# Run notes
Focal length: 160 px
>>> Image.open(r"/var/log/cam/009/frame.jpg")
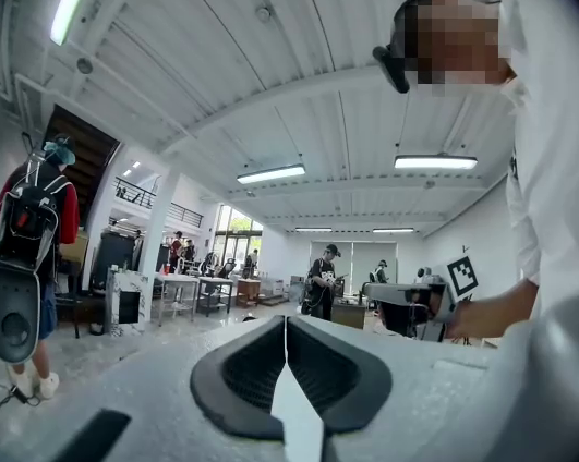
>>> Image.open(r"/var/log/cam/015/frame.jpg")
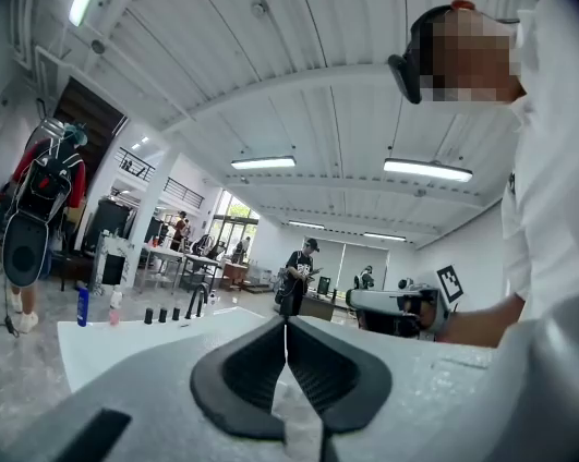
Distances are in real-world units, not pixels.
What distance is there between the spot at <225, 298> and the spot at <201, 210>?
around 3.67 meters
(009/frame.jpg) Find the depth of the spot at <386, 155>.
around 2.15 meters
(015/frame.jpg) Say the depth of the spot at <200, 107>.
around 1.81 meters
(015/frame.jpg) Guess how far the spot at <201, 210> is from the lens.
around 5.66 meters
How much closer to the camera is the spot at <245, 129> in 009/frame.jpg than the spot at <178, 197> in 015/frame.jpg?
3.81 meters
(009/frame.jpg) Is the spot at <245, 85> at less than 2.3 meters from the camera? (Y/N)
Y
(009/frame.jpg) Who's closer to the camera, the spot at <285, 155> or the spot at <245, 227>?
the spot at <285, 155>
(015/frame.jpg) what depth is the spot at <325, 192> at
around 3.63 meters
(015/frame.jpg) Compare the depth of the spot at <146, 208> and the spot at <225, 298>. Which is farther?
the spot at <225, 298>
